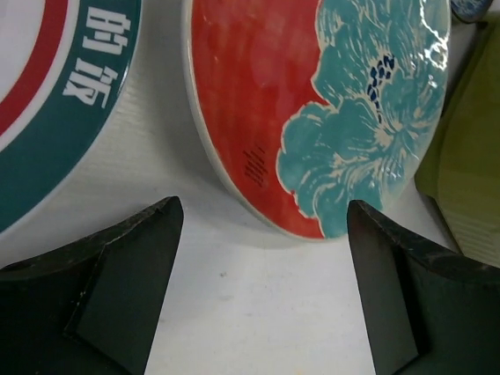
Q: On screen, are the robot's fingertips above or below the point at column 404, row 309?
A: Above.
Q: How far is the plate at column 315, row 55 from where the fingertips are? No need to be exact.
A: About 9 cm.
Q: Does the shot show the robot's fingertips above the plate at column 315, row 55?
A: No.
